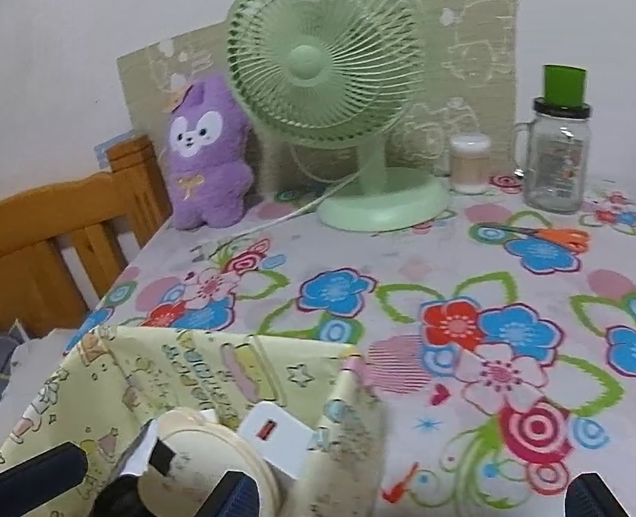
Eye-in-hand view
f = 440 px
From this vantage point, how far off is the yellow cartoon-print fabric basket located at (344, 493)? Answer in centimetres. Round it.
It's about 17 centimetres away.
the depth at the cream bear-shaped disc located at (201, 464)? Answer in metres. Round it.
0.19 metres.
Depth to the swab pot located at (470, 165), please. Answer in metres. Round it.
Somewhere near 0.56 metres.
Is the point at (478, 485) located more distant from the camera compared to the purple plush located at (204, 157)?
no
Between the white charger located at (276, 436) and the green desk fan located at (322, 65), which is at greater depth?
I think the green desk fan.
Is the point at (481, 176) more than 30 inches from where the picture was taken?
no
